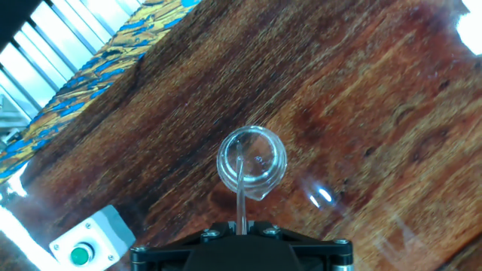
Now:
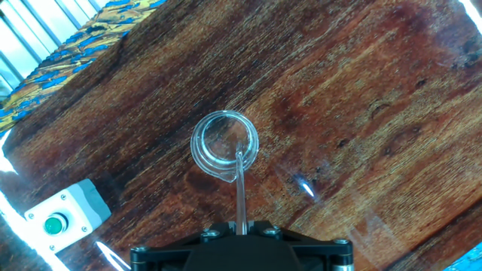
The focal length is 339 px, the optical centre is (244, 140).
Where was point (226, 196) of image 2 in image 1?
[252, 214]
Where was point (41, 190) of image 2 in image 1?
[64, 220]
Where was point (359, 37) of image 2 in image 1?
[377, 42]
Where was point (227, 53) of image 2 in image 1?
[244, 68]
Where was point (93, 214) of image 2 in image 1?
[119, 242]
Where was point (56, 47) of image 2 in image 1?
[72, 74]
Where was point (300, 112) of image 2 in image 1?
[322, 122]
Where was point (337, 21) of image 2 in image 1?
[353, 27]
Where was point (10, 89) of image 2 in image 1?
[28, 120]
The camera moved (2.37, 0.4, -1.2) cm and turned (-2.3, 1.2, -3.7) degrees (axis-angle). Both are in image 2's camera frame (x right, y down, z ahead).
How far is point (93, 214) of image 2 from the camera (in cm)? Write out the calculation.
Match in image 1: (119, 242)
Lens distortion: small
Without the rotation = (119, 242) rotated by (2.3, -1.2, 3.7) degrees = (106, 220)
Parallax in x = 106 - 93 = 13 px
Pixels from centre = 106 - 244 = -138 px
Depth = (focal length * move right - pixels from centre * move ahead) / parallax = (339 * 2.37 - (-138) * (-1.2)) / 13 = (803.43 - 165.6) / 13 = 637.83 / 13 = 49.1 cm
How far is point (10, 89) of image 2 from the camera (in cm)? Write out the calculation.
Match in image 1: (28, 120)
Lens distortion: small
Without the rotation = (28, 120) rotated by (2.3, -1.2, 3.7) degrees = (19, 92)
Parallax in x = 19 - 10 = 9 px, too small to triangulate
Estimated depth: about 52.3 cm
